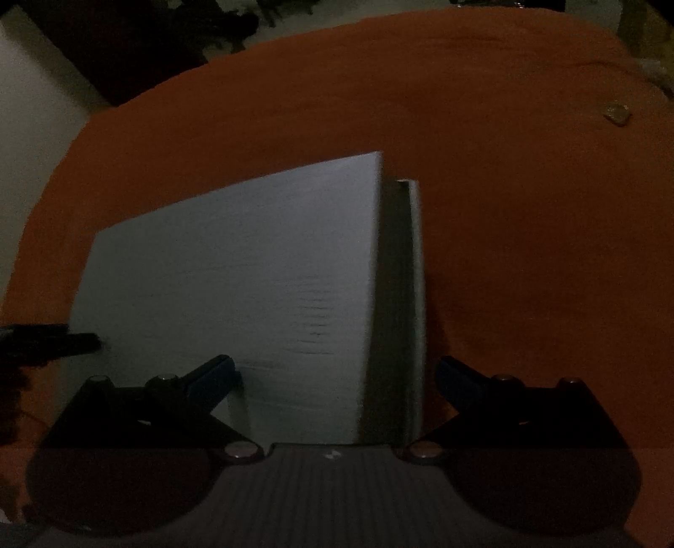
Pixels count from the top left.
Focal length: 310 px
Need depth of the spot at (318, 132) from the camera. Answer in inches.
About 17.2 inches
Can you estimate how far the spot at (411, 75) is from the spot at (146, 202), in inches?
About 21.6 inches
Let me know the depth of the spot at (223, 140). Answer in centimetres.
About 50.8 centimetres
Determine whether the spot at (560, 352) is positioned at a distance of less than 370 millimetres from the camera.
Yes
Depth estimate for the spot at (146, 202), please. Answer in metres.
About 0.520 metres
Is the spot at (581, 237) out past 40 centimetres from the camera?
No
